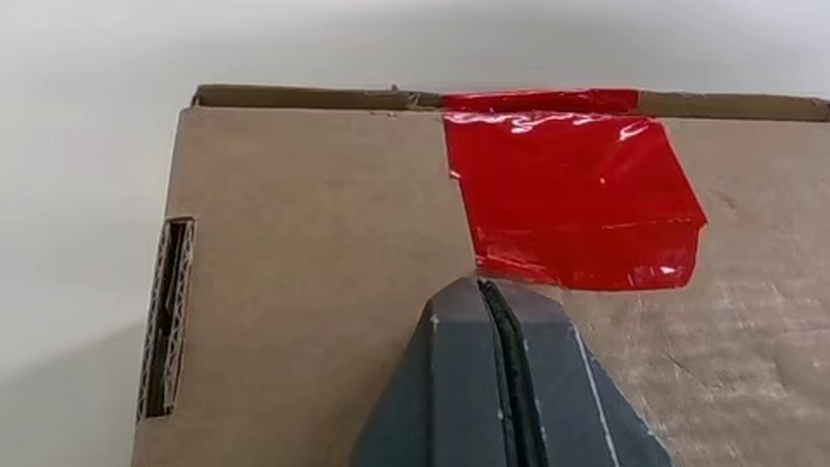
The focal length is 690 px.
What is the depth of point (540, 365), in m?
0.074
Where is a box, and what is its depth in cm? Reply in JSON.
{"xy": [808, 379], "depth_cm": 10.0}
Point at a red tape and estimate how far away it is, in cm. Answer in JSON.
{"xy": [578, 198], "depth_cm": 12.0}
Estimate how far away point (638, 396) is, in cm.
9.8
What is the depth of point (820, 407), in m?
0.097
